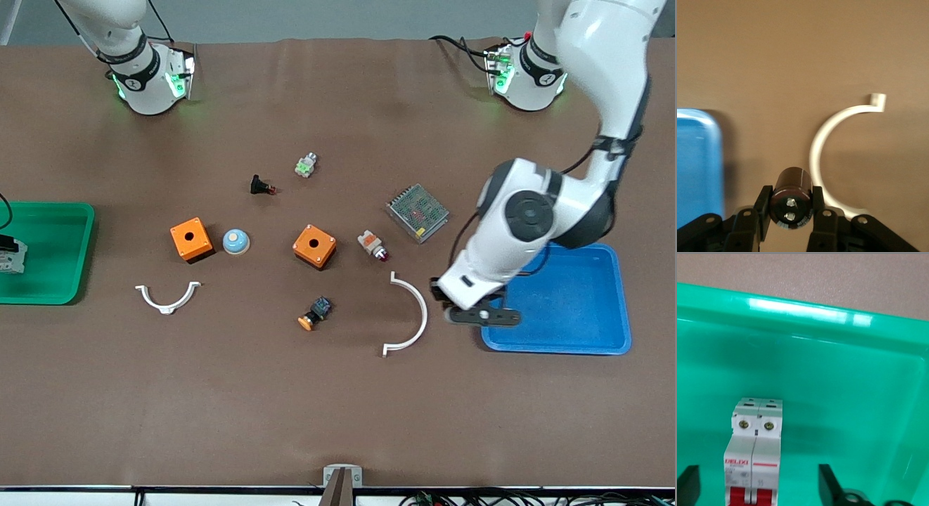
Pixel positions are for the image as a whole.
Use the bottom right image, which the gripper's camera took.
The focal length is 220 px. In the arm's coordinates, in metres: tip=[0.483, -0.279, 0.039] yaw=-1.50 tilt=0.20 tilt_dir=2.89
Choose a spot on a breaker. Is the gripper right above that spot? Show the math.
Breaker: pixel (754, 457)
Where the gripper would land: (759, 470)
Gap right in the image ≈ 0.001 m
Gap up in the image ≈ 0.024 m
Image right, in the arm's axes = (cos(yaw), sin(yaw)) = (cos(-1.50), sin(-1.50)) = (0.071, -0.997)
Image up, in the arm's axes = (-sin(yaw), cos(yaw)) = (0.997, 0.071)
Move = gap right × image right + gap up × image up = 0.001 × (0.071, -0.997) + 0.024 × (0.997, 0.071) = (0.024, 0.001) m
Target = tip + move = (0.483, -0.279) + (0.024, 0.001) = (0.507, -0.278) m
Distance to move = √(0.024² + 0.001²) = 0.024 m
Lined up (within 0.02 m)? 0.024 ≥ 0.02, so no
